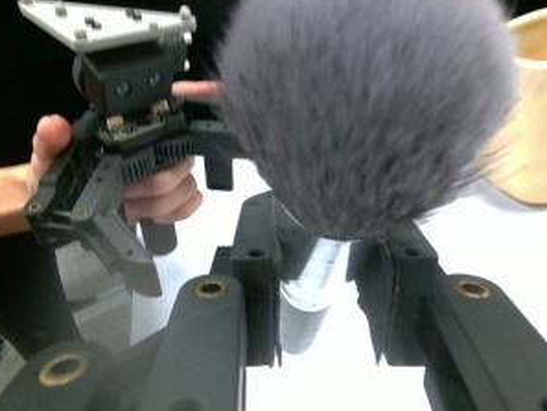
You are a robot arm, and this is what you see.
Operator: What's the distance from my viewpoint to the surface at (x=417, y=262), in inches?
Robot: 2.9 in
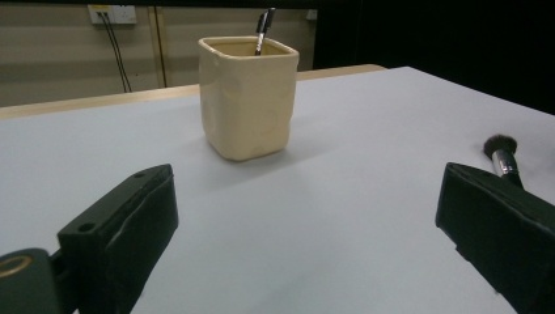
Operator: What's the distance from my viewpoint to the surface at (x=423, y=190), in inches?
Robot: 11.3 in
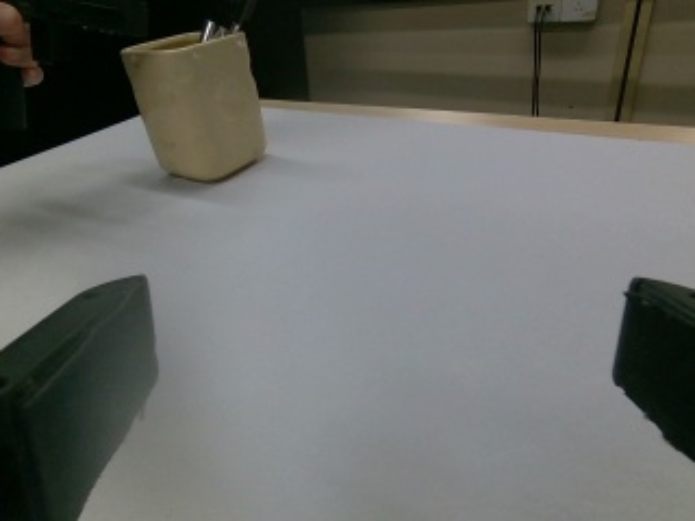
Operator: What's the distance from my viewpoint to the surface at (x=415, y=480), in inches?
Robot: 6.3 in
